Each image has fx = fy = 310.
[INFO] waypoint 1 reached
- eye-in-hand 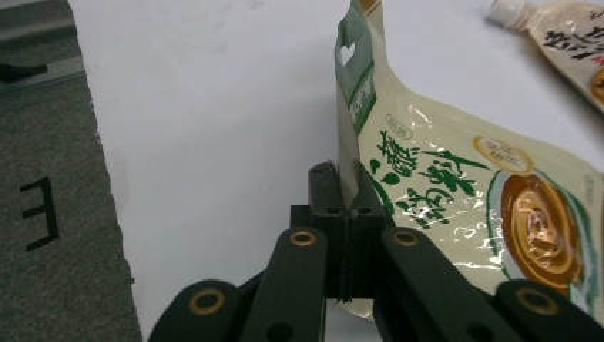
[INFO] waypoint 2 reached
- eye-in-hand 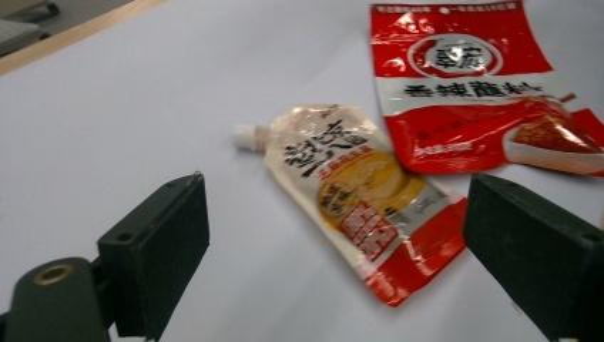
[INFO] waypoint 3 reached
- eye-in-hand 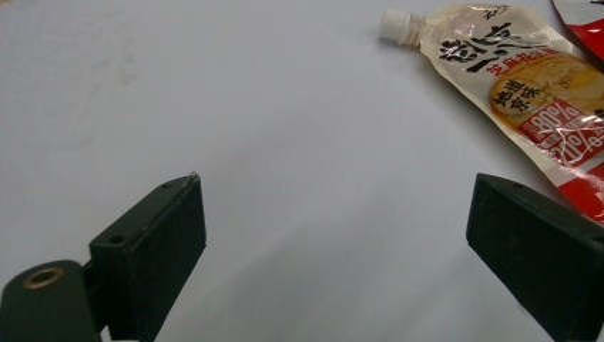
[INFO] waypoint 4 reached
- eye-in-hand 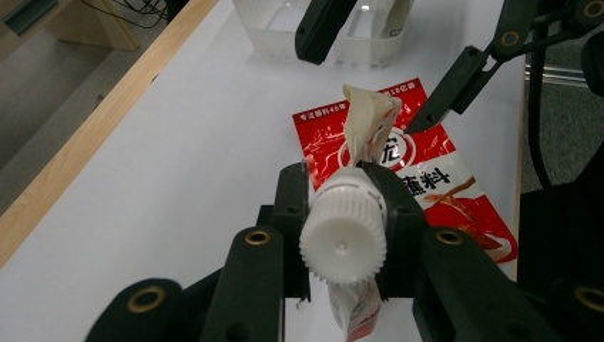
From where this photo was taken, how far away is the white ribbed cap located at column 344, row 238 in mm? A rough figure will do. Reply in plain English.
Depth: 74 millimeters.
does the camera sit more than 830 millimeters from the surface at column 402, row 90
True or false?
False.
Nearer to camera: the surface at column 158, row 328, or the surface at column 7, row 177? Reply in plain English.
It looks like the surface at column 158, row 328 is nearer.
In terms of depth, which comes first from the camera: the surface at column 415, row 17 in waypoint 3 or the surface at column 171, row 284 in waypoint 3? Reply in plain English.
It's the surface at column 171, row 284 in waypoint 3.
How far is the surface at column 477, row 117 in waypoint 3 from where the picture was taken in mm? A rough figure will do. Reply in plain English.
Looks like 171 millimeters.
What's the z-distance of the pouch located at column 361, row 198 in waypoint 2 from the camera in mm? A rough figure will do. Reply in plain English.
189 millimeters from the camera.
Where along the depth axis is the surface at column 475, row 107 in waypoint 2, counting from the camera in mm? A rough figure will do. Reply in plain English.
Its depth is about 232 millimeters.
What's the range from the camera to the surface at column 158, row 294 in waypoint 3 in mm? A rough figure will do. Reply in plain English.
It's 70 millimeters away.
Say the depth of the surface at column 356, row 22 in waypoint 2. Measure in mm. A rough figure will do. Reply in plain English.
351 millimeters or so.
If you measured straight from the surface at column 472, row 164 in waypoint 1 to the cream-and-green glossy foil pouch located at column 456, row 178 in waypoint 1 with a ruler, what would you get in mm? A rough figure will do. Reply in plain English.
15 millimeters or so.
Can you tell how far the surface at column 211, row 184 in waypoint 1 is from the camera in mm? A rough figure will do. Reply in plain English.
Approximately 151 millimeters.
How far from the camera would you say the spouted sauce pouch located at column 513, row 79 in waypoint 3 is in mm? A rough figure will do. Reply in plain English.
162 millimeters from the camera.
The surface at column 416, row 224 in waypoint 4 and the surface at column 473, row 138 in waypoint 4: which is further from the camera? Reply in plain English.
The surface at column 473, row 138 in waypoint 4 is deeper.
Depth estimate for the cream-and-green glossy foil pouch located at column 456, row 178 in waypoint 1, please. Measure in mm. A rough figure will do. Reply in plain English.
Roughly 147 millimeters.
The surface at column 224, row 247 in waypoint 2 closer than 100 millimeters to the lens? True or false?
False.
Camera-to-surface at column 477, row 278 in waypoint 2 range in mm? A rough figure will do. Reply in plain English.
It's roughly 176 millimeters from the lens.
